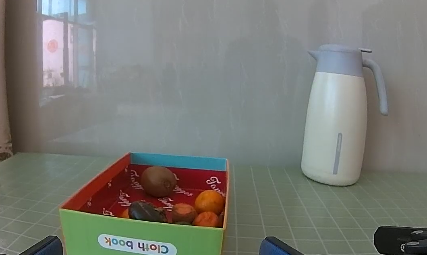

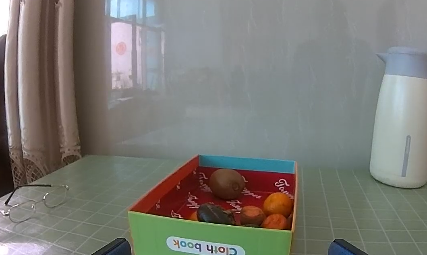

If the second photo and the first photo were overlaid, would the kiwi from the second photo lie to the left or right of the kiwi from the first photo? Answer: right
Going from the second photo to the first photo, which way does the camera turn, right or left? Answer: right
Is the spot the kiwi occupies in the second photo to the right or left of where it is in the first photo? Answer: right
